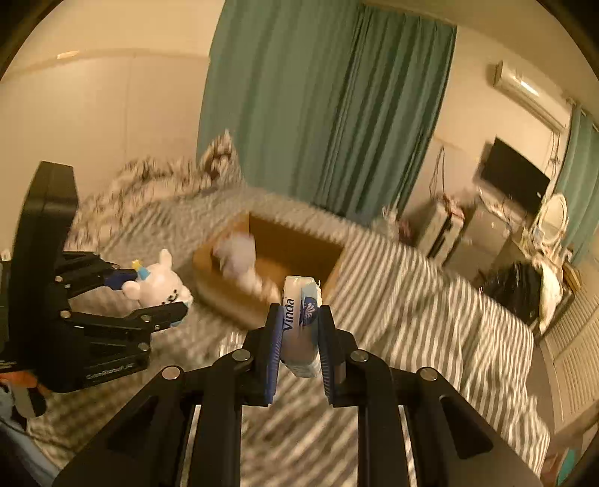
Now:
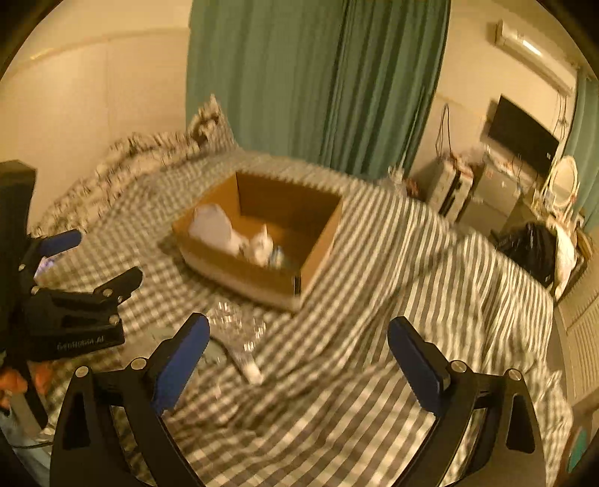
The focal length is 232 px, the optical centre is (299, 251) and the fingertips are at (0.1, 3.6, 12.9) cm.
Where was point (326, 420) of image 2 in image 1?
[329, 435]
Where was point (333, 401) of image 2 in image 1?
[334, 420]
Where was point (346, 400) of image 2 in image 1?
[345, 419]
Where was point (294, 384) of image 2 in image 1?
[299, 407]
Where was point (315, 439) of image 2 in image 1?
[321, 450]
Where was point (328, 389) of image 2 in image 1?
[329, 411]
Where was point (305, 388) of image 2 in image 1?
[309, 411]
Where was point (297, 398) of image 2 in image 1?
[303, 418]
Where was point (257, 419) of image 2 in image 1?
[268, 435]
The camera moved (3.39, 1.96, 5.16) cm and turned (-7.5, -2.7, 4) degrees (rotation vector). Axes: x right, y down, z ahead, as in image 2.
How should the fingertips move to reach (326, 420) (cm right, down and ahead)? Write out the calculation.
Match in image 1: (329, 435)
Lens distortion: too large to triangulate
Estimated depth ≈ 18.1 cm
Right of the camera ≈ 2.6 cm
Down from the camera ≈ 16.5 cm
From the fingertips = (right, down, depth) − fingertips = (2.6, 16.5, 18.1) − (0.1, 3.6, 12.9) = (2.5, 12.9, 5.2) cm
Between the fingers? no
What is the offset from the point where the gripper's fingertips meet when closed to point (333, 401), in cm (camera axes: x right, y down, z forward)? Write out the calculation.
Match in image 1: (334, 420)
Lens distortion: too large to triangulate
Estimated depth ≈ 20.1 cm
Right of the camera ≈ 3.5 cm
Down from the camera ≈ 15.5 cm
From the fingertips = (right, down, depth) − fingertips = (3.5, 15.5, 20.1) − (0.1, 3.6, 12.9) = (3.4, 11.9, 7.2) cm
Between the fingers? no
